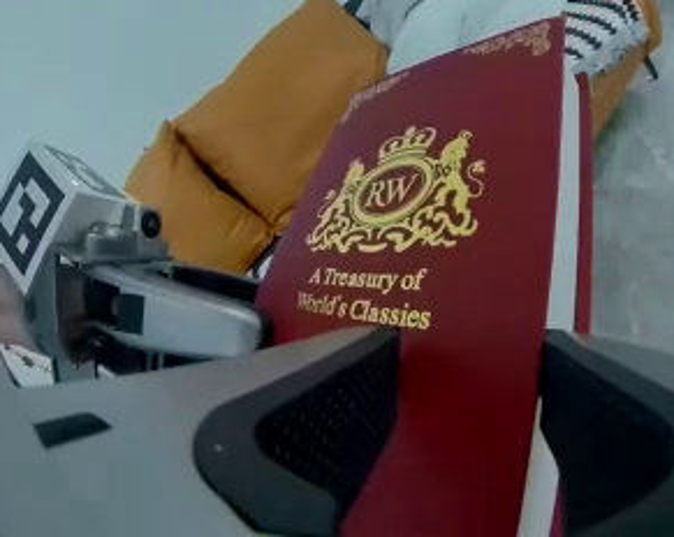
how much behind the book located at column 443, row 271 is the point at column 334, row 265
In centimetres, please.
3.6 centimeters
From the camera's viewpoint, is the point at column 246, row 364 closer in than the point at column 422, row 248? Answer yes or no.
yes
